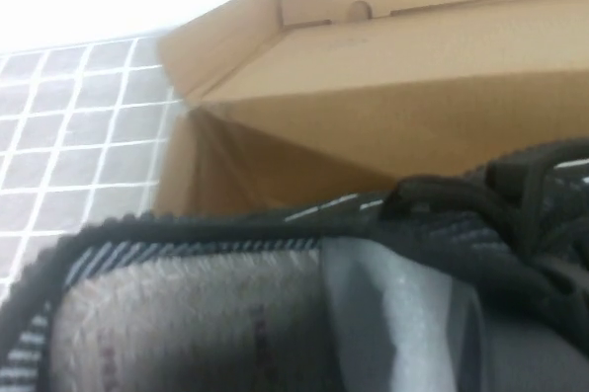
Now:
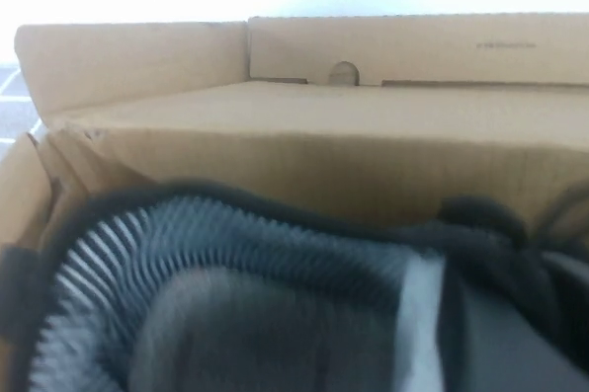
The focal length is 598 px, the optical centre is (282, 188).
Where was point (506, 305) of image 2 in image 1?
on the gripper
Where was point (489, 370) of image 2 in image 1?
on the gripper
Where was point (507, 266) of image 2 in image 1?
on the gripper
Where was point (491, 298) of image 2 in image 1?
on the gripper
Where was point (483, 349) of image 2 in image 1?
on the gripper
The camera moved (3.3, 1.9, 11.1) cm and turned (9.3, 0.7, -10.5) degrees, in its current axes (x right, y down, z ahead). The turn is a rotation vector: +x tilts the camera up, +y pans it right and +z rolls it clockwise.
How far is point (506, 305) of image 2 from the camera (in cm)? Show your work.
In image 1: it moves with the camera, so can't triangulate
Depth ≈ 9.4 cm
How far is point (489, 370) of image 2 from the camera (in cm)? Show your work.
In image 1: it moves with the camera, so can't triangulate
Depth ≈ 7.5 cm
